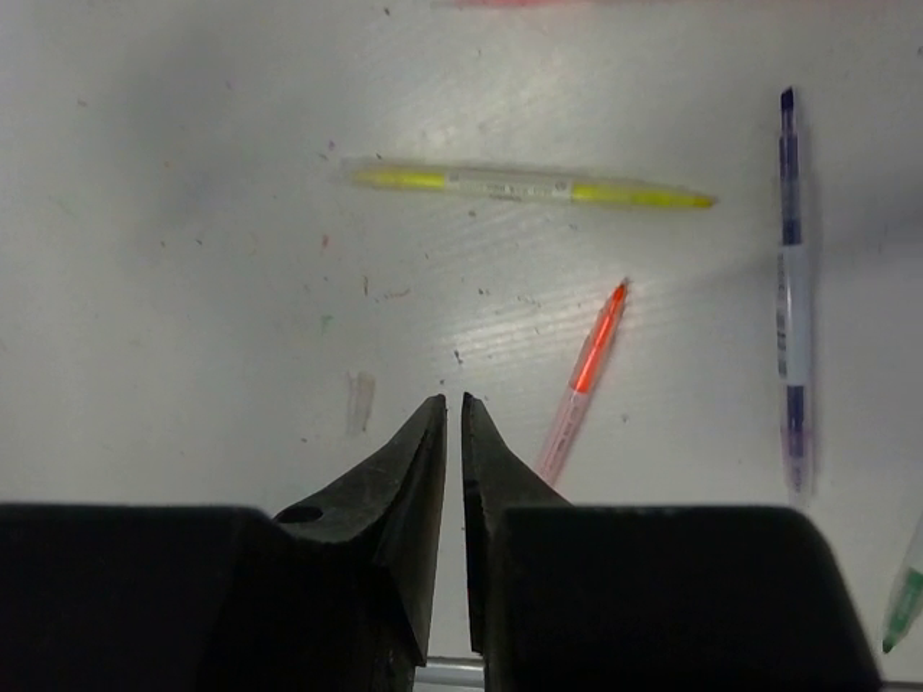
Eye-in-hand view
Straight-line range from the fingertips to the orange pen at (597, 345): 9cm.
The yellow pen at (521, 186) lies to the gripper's right.
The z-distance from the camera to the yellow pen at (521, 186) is 21cm.
